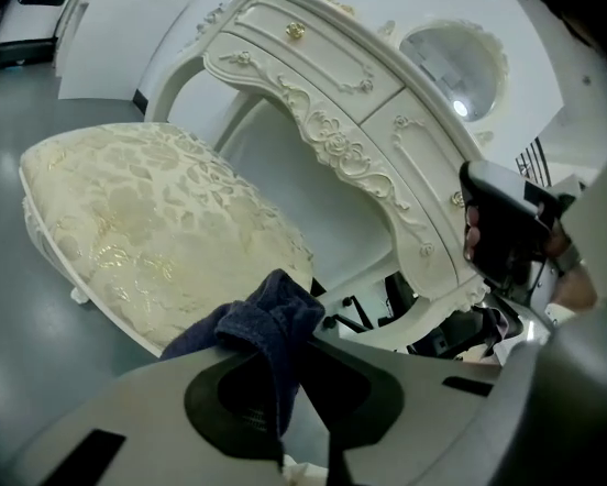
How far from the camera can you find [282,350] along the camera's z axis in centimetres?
7.9

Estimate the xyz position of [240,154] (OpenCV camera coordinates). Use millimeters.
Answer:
(-301, -440, 732)

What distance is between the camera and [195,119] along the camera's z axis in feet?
2.265

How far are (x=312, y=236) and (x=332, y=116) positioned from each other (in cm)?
58.2

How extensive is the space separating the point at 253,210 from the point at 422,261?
0.315m

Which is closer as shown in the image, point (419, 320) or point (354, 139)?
point (354, 139)

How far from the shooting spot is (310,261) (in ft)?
0.795

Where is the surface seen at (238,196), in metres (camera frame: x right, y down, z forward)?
(-0.081, -0.060, 0.196)

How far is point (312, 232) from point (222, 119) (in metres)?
0.657

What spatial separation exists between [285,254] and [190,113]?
1066 millimetres

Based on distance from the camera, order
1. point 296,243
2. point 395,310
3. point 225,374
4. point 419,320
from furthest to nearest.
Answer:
point 395,310
point 419,320
point 296,243
point 225,374

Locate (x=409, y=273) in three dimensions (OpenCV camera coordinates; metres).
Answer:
(0.214, 0.058, 0.303)

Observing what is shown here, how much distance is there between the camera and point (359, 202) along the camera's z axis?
2.243ft

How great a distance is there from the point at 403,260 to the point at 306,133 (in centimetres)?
29.7

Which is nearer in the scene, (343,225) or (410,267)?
(410,267)

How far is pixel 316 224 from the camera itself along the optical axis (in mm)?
773

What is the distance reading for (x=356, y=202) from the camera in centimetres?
68.8

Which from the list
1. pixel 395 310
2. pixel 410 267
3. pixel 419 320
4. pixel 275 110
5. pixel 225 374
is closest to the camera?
pixel 225 374

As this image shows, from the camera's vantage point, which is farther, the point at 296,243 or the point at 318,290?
the point at 318,290

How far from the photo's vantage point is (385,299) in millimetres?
1164

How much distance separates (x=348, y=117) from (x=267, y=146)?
21.40 inches

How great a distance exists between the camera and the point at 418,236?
27.9 centimetres

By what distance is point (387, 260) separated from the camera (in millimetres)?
692
